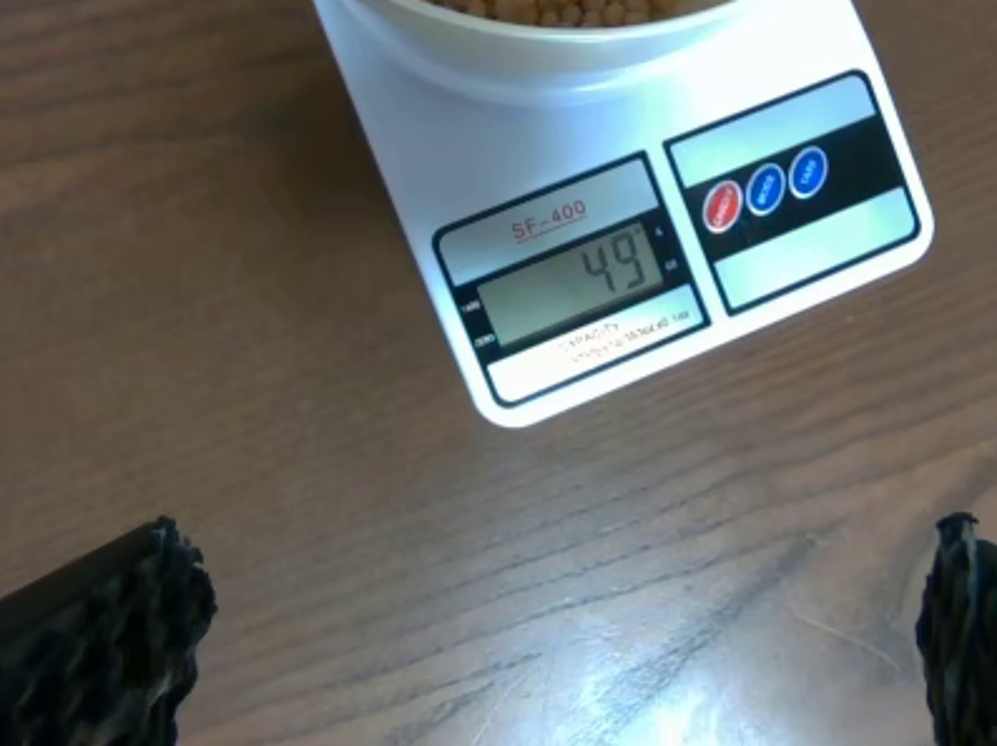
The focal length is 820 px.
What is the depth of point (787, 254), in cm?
25.0
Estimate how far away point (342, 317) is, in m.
0.254
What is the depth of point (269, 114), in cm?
25.7
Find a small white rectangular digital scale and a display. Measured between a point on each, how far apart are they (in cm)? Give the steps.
Small white rectangular digital scale: pixel (646, 207), depth ≈ 24.5 cm
Display: pixel (596, 272), depth ≈ 24.3 cm
Gap in the image plane ≈ 2.5 cm
Depth gap = 24.5 - 24.3 = 0.2 cm
Distance = sqrt(gap in the image plane^2 + depth gap^2) = sqrt(2.5^2 + 0.2^2) = 2.5 cm
